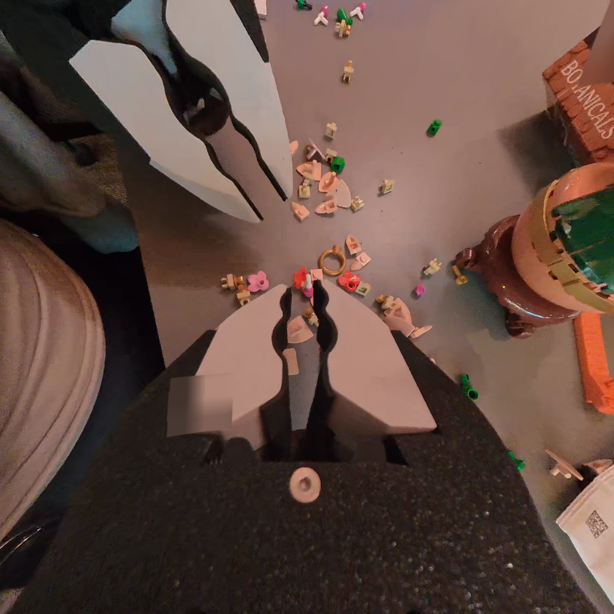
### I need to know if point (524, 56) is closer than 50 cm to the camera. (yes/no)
yes

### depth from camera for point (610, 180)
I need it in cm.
13.1

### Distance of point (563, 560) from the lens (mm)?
151

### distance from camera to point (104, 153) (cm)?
96.2

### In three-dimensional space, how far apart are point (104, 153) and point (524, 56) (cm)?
124.6

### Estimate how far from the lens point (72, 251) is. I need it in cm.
25.5

